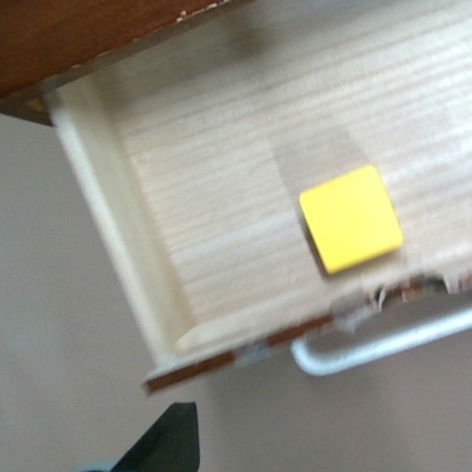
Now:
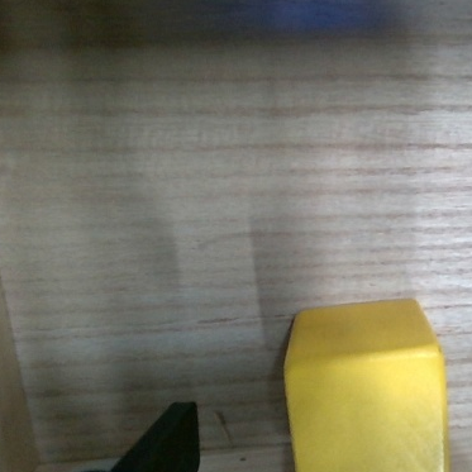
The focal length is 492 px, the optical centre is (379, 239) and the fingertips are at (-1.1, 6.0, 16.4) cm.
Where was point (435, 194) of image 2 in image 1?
[366, 104]
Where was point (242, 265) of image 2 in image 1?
[274, 176]
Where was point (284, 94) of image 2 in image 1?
[269, 77]
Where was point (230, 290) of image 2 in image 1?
[272, 192]
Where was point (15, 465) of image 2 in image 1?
[187, 318]
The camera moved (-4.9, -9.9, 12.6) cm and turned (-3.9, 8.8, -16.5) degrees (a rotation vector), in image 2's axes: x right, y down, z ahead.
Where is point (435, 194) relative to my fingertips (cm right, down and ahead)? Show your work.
In image 1: (366, 104)
Lens distortion: small
Corrected for the turn = (366, 104) rotated by (3.9, -8.8, 16.5) degrees = (335, 57)
Parallax in y = 57 - 194 = -137 px
Pixels from centre = 57 - 239 = -182 px
Depth = (focal length × move down - pixels from centre × move ahead) / parallax = (492 × (-9.9) - (-182) × 12.6) / (-137) = (-4870.8 - (-2293.2)) / (-137) = -2577.6 / (-137) = 18.8 cm
Right of the camera = (x - centre x) × depth / focal length = (435 - 379) × 18.8 / 492 = 2.1 cm
Down from the camera = (y - centre y) × depth / focal length = (194 - 239) × 18.8 / 492 = -1.7 cm
Offset = (right, down, depth) - fingertips = (2.1, -1.7, 18.8) - (-1.1, 6.0, 16.4) = (3.2, -7.7, 2.4) cm
Would closing now pinch that exact spot? no
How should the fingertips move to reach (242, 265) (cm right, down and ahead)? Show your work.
In image 1: (274, 176)
Lens distortion: small
Corrected for the turn = (274, 176) rotated by (3.9, -8.8, 16.5) degrees = (220, 98)
Parallax in y = 98 - 265 = -167 px
Pixels from centre = 98 - 239 = -141 px
Depth = (focal length × move down - pixels from centre × move ahead) / parallax = (492 × (-9.9) - (-141) × 12.6) / (-167) = (-4870.8 - (-1776.6)) / (-167) = -3094.2 / (-167) = 18.5 cm
Right of the camera = (x - centre x) × depth / focal length = (242 - 379) × 18.5 / 492 = -5.2 cm
Down from the camera = (y - centre y) × depth / focal length = (265 - 239) × 18.5 / 492 = 1.0 cm
Offset = (right, down, depth) - fingertips = (-5.2, 1.0, 18.5) - (-1.1, 6.0, 16.4) = (-4.1, -5.0, 2.1) cm
Would closing now pinch that exact spot? no
